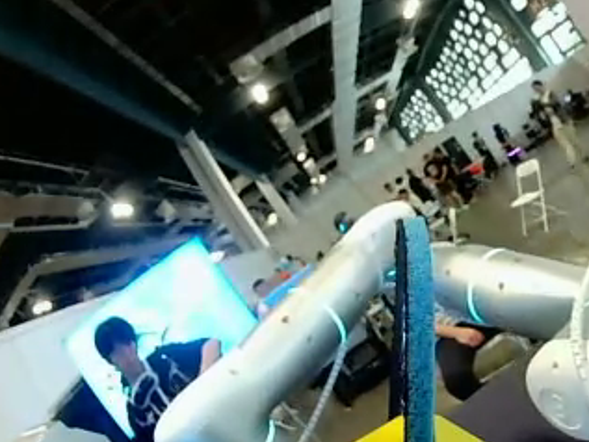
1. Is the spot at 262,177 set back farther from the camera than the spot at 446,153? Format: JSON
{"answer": true}
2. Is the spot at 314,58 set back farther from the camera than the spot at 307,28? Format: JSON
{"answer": true}
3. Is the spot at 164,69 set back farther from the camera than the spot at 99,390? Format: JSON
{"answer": true}
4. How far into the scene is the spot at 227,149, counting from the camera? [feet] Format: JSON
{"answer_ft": 25.9}
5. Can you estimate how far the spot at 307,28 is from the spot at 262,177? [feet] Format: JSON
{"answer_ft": 10.3}
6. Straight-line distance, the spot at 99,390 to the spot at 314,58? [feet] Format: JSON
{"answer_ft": 22.4}
